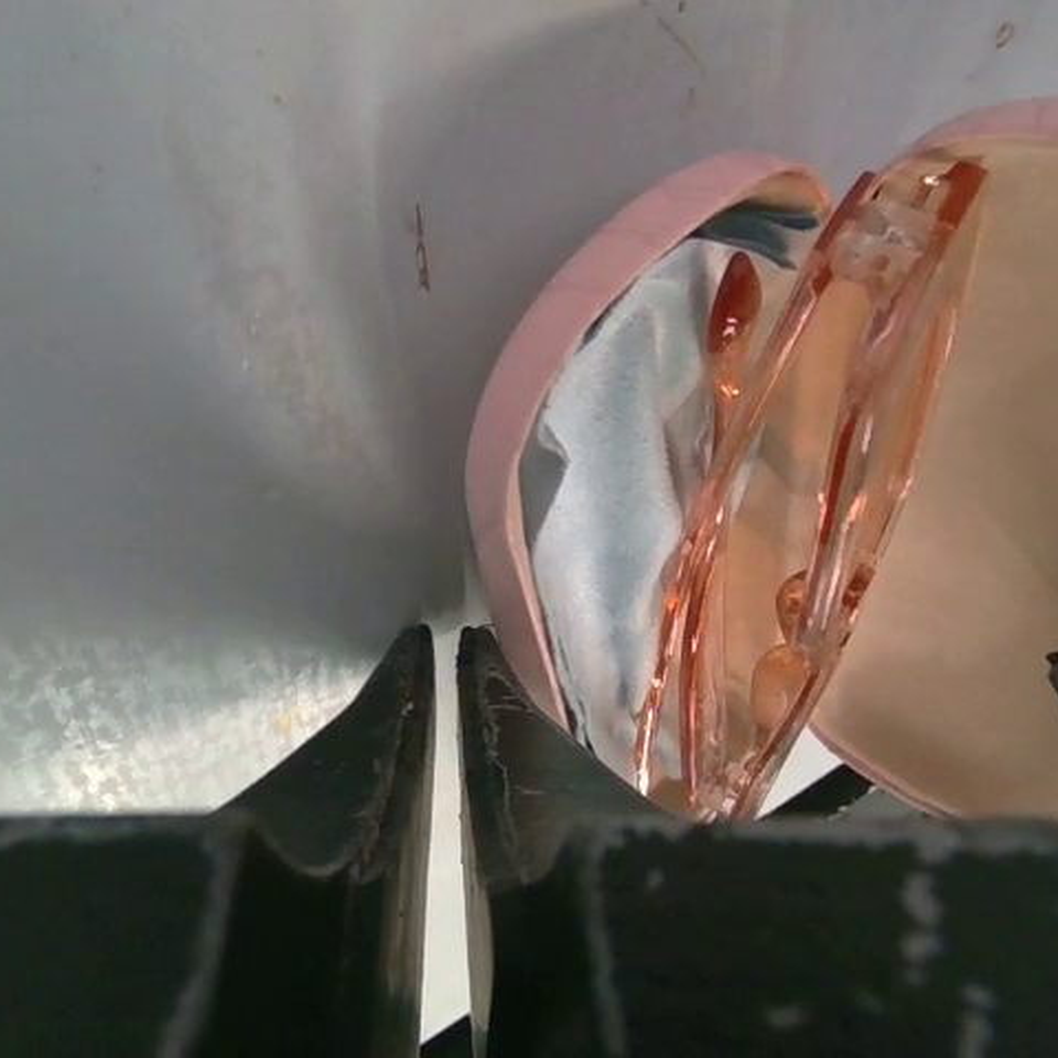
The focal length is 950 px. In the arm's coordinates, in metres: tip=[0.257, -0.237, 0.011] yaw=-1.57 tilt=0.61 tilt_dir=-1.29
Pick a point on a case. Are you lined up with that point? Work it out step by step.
Case: pixel (933, 430)
Where the gripper would land, going straight down: (430, 629)
Error right in the picture ≈ 0.076 m
Error up in the picture ≈ 0.026 m
Picture right, in the arm's axes = (cos(yaw), sin(yaw)) = (cos(-1.57), sin(-1.57)) = (0.001, -1.000)
Picture up, in the arm's axes = (-sin(yaw), cos(yaw)) = (1.000, 0.001)
Move = error right × picture right + error up × picture up = 0.076 × (0.001, -1.000) + 0.026 × (1.000, 0.001) = (0.026, -0.076) m
Target = tip + move = (0.257, -0.237) + (0.026, -0.076) = (0.283, -0.313) m
Length of the move = √(0.026² + (-0.076)²) = 0.080 m
Lined up (within 0.02 m)? 0.080 ≥ 0.02, so no
